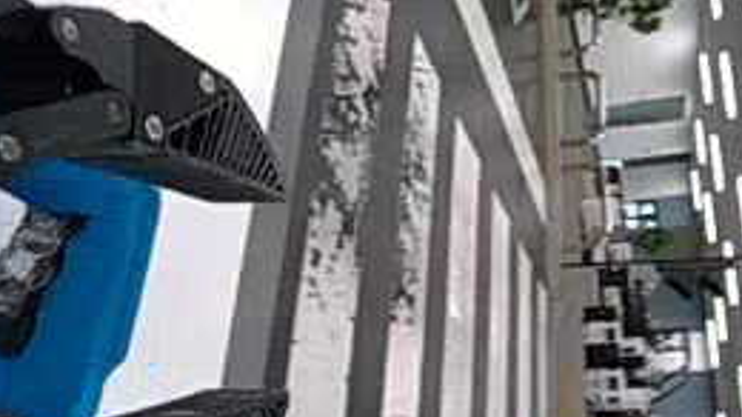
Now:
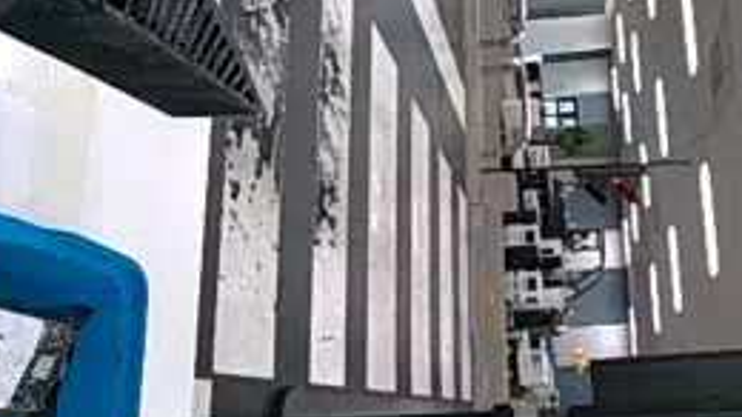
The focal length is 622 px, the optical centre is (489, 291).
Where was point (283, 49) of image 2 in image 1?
[370, 132]
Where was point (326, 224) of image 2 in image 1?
[404, 302]
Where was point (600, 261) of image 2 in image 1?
[685, 362]
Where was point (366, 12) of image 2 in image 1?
[451, 110]
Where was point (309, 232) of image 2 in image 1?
[387, 308]
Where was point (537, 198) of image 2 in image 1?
[618, 295]
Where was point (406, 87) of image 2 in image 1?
[489, 183]
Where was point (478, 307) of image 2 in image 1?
[557, 403]
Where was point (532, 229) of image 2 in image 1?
[613, 327]
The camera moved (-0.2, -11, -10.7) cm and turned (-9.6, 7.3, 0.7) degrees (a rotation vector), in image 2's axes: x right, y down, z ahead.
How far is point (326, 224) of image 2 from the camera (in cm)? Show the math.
In image 1: (404, 302)
Lens distortion: small
Without the rotation = (404, 302) rotated by (9.6, -7.3, -0.7) degrees = (319, 197)
Shift in y = 197 - 224 = -27 px
Pixels from centre = 197 - 291 = -94 px
Depth = (focal length · move down - pixels from centre · move ahead) / shift = (622 · (-11) - (-94) · (-10.7)) / (-27) = (-6842 - 1005.8) / (-27) = -7847.8 / (-27) = 290.7 cm
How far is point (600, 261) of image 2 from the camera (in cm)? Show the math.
In image 1: (685, 362)
Lens distortion: small
Without the rotation = (685, 362) rotated by (9.6, -7.3, -0.7) degrees = (600, 255)
Shift in y = 255 - 261 = -6 px, too small to triangulate
Depth ≈ 1080.2 cm
